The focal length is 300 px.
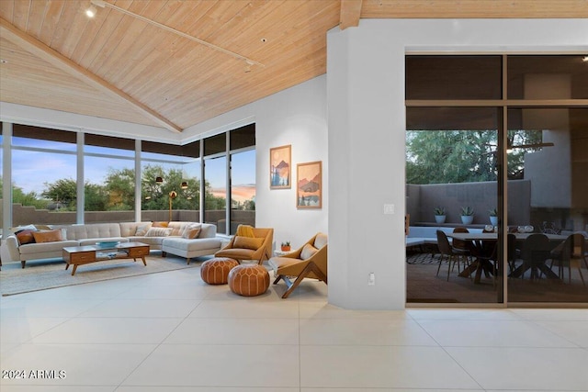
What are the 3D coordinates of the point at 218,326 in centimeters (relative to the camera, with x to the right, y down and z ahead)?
(-82, 140, 324)

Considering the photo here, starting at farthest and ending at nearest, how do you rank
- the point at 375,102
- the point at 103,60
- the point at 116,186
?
the point at 116,186 → the point at 103,60 → the point at 375,102

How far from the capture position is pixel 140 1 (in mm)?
3652

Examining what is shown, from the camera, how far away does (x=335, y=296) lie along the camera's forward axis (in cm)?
397

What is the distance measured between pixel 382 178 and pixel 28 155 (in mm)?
8574

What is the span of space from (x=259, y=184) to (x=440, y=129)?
4.07m

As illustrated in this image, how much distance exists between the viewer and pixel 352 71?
382 cm

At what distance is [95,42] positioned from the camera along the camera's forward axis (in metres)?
4.72

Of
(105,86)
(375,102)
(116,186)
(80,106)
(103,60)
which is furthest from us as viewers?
(116,186)

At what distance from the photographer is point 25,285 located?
482cm

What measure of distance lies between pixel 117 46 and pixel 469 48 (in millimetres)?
5144

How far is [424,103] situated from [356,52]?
108cm

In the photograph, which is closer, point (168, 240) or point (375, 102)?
point (375, 102)

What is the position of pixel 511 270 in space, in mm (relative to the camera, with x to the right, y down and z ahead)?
(2796, 958, 3869)

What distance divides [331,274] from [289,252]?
1.67 metres

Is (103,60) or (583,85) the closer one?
(583,85)

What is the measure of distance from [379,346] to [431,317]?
112cm

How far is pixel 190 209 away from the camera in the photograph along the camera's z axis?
378 inches

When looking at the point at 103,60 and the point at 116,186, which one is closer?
the point at 103,60

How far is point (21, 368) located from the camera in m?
2.42

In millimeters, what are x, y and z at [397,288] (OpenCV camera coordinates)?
(1299, 1166, 3777)

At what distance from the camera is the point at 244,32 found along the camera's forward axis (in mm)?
4238

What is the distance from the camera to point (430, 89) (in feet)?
12.8
